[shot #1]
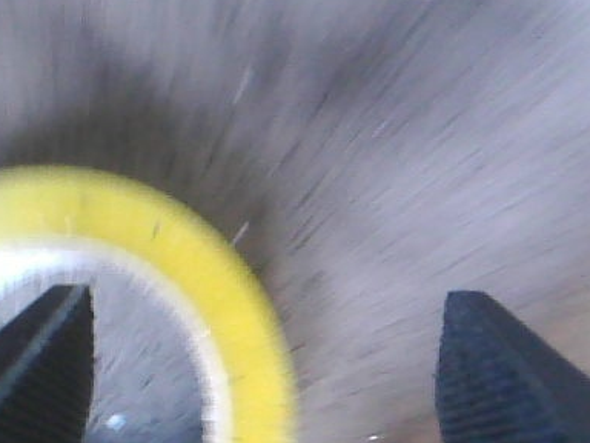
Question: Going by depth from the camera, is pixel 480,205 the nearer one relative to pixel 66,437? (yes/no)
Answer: no

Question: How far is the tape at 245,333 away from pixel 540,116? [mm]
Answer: approx. 119 mm

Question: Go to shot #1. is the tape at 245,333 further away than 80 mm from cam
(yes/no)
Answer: yes

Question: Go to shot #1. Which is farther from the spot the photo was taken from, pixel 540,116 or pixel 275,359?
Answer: pixel 540,116

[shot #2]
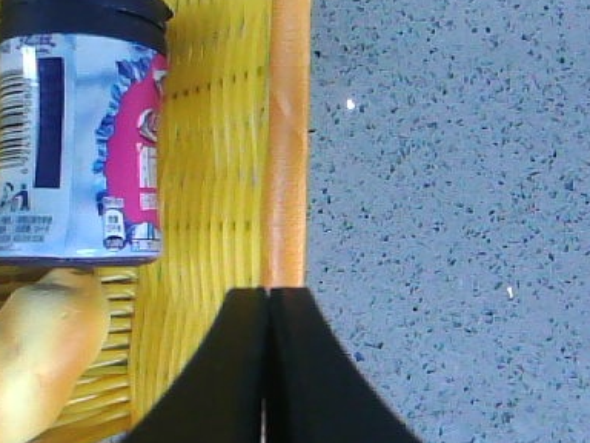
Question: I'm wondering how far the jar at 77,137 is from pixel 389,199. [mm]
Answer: approx. 123 mm

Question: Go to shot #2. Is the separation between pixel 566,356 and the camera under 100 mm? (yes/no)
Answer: no

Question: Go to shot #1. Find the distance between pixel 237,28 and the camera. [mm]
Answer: approx. 232 mm

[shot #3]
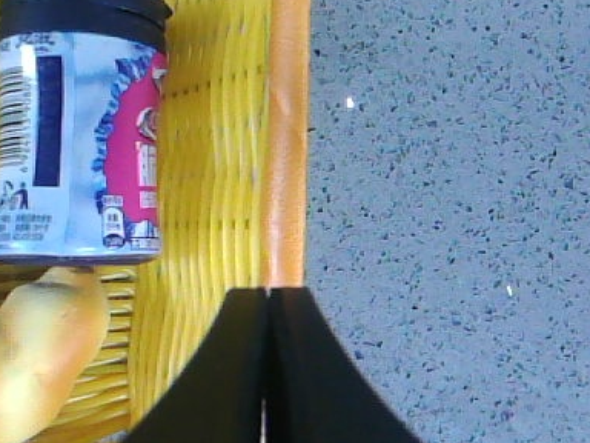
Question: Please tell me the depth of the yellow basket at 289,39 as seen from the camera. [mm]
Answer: approx. 204 mm

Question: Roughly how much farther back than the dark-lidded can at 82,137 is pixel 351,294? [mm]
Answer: approx. 76 mm

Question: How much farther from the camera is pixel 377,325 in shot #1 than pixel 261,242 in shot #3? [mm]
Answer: 31 mm

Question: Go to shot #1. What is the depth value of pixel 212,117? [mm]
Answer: approx. 230 mm

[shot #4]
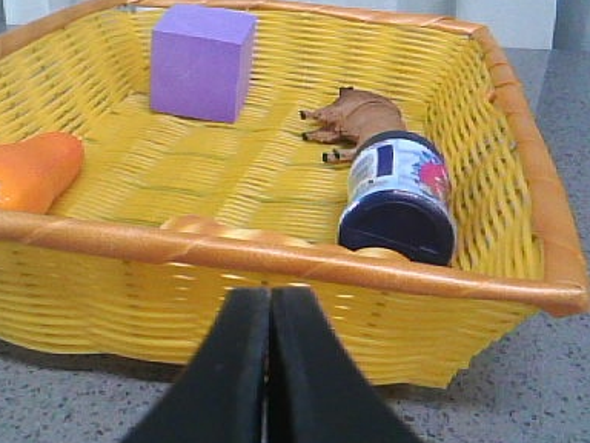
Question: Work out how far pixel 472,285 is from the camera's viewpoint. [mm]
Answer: approx. 218 mm

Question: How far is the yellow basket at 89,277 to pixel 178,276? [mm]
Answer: approx. 30 mm

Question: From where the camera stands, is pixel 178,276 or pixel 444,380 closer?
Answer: pixel 178,276

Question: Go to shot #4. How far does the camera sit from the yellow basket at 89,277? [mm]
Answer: approx. 236 mm

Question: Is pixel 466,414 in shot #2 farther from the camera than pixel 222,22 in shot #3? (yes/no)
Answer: yes

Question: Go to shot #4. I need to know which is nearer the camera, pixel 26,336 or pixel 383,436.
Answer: pixel 383,436

